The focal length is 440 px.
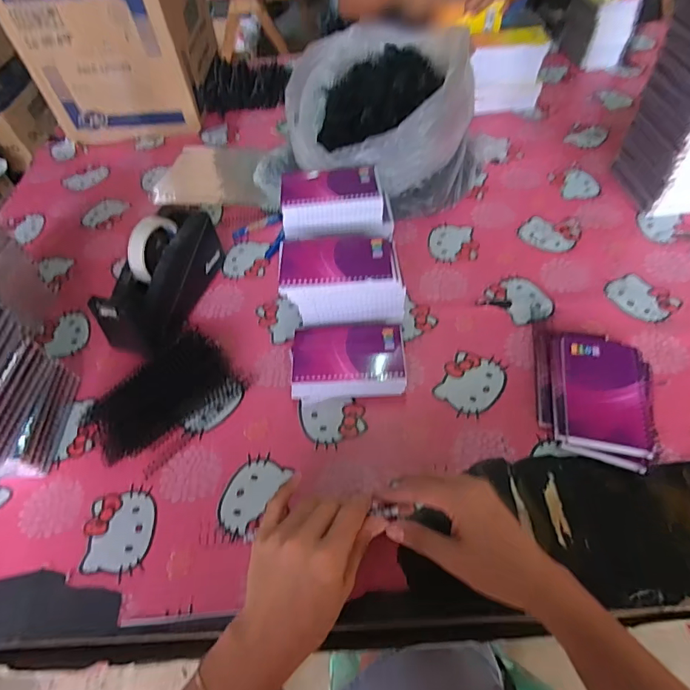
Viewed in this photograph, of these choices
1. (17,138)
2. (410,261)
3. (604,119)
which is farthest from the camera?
(17,138)

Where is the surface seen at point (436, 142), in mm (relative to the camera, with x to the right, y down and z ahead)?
(134, -295, 636)

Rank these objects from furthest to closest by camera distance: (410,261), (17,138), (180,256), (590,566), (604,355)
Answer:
(17,138)
(410,261)
(180,256)
(604,355)
(590,566)

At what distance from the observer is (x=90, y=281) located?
0.69 m

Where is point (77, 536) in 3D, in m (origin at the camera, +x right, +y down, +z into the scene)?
(-0.277, 0.198, 0.452)

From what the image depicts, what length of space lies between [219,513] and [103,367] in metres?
0.28

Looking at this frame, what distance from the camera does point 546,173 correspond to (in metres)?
0.76

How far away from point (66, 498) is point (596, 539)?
1.804 feet

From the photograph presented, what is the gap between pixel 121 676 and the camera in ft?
3.67

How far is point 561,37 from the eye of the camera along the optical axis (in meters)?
1.06

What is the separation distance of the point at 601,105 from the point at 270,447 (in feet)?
3.09

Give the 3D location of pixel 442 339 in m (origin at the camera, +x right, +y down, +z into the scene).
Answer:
(0.126, -0.007, 0.568)

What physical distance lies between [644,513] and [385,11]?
113.4 centimetres

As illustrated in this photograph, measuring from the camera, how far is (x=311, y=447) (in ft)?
1.62

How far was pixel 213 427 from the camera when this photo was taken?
0.52 meters

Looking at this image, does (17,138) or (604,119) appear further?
(17,138)

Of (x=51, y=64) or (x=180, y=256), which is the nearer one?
(x=180, y=256)

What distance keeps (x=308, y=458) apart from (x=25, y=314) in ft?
1.49

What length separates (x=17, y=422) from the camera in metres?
0.47

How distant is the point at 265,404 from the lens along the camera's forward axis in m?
0.53

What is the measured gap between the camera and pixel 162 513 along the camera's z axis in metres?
0.46

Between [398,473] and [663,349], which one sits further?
[663,349]

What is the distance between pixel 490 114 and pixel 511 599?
88.0 cm
